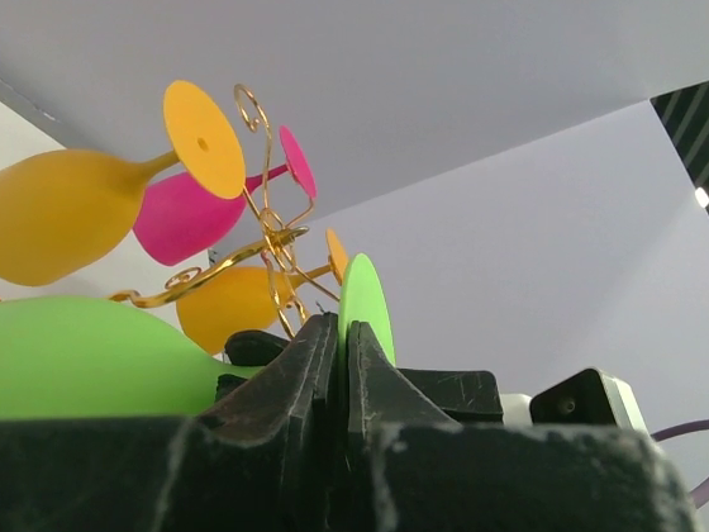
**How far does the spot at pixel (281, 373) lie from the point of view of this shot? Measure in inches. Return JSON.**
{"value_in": 3.9}

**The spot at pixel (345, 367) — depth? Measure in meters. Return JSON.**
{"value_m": 0.115}

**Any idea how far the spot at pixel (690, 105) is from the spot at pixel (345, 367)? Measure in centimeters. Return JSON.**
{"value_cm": 326.2}

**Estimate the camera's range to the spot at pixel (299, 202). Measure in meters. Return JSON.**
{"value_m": 0.996}

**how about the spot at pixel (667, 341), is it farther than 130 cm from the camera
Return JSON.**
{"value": false}

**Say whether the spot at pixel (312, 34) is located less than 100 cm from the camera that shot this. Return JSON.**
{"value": true}

